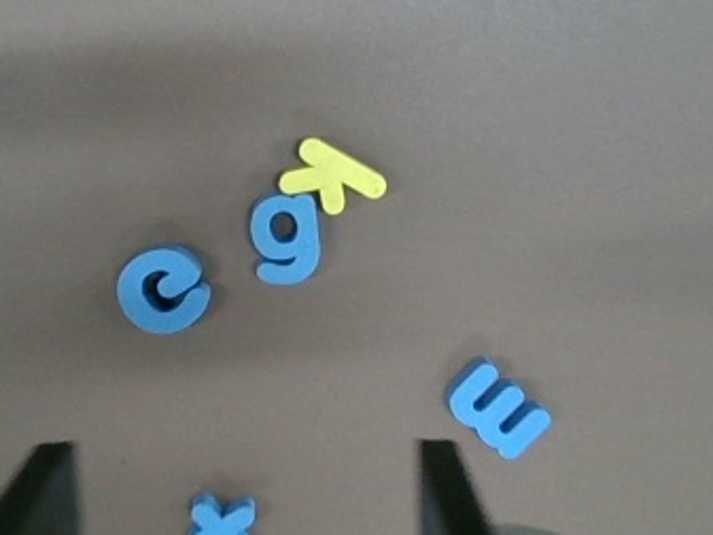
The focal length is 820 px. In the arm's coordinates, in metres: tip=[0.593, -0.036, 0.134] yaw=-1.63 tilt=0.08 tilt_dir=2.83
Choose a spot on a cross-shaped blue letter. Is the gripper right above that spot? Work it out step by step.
Cross-shaped blue letter: pixel (217, 525)
Where the gripper would land: (272, 276)
Error right in the picture ≈ -0.023 m
Error up in the picture ≈ -0.101 m
Picture right, in the arm's axes = (cos(yaw), sin(yaw)) = (cos(-1.63), sin(-1.63)) = (-0.059, -0.998)
Picture up, in the arm's axes = (-sin(yaw), cos(yaw)) = (0.998, -0.059)
Move = error right * picture right + error up * picture up = -0.023 * (-0.059, -0.998) + (-0.101) * (0.998, -0.059) = (-0.099, 0.029) m
Target = tip + move = (0.593, -0.036) + (-0.099, 0.029) = (0.494, -0.007) m
Length of the move = sqrt((-0.099)^2 + 0.029^2) = 0.103 m
Lined up (within 0.02 m)? 0.103 >= 0.02, so no
